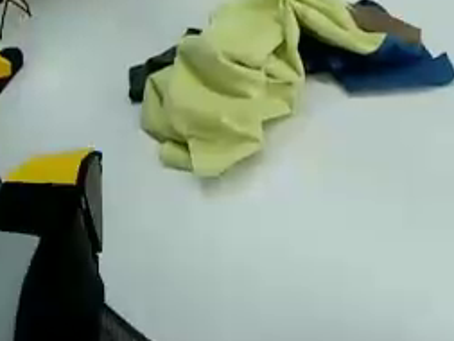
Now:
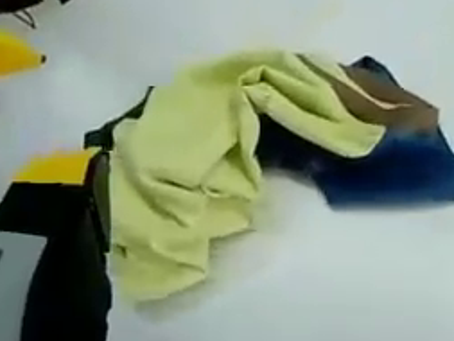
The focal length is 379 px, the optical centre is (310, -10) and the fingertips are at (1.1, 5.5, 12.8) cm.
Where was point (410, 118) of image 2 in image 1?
[402, 30]
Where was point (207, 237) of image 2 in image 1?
[260, 118]
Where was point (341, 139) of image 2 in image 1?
[356, 40]
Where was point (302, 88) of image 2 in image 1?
[325, 7]
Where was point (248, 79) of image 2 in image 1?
out of view
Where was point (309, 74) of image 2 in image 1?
[328, 0]
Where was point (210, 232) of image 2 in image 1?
[263, 113]
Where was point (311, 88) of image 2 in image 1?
[331, 7]
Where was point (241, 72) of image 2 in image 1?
out of view
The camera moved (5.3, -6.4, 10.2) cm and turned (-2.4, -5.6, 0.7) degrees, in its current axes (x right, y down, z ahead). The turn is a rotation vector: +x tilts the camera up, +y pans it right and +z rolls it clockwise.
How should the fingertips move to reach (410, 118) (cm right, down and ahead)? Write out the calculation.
Match in image 1: (402, 30)
Lens distortion: too large to triangulate
Depth by eye ≈ 24.0 cm
Right of the camera ≈ 6.8 cm
Down from the camera ≈ 8.6 cm
From the fingertips = (right, down, depth) - fingertips = (6.8, 8.6, 24.0) - (1.1, 5.5, 12.8) = (5.7, 3.1, 11.2) cm
Between the fingers? no
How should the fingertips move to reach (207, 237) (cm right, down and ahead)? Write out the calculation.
Match in image 1: (260, 118)
Lens distortion: too large to triangulate
Depth by eye ≈ 18.9 cm
Right of the camera ≈ -6.3 cm
Down from the camera ≈ 15.1 cm
From the fingertips = (right, down, depth) - fingertips = (-6.3, 15.1, 18.9) - (1.1, 5.5, 12.8) = (-7.4, 9.6, 6.1) cm
Between the fingers? no
